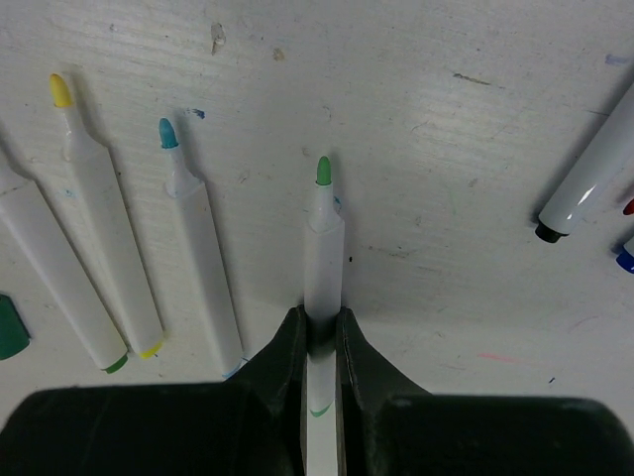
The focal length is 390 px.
Measured from the camera, the closer of the point at [89, 101] and the point at [239, 355] is the point at [89, 101].
Going straight from the point at [239, 355] to the point at [273, 326] covers 0.02 m.
Measured point to point, the point at [99, 229] and the point at [532, 266] are 0.14 m apart.
The scene depth at the point at [546, 142] is 0.10 m.
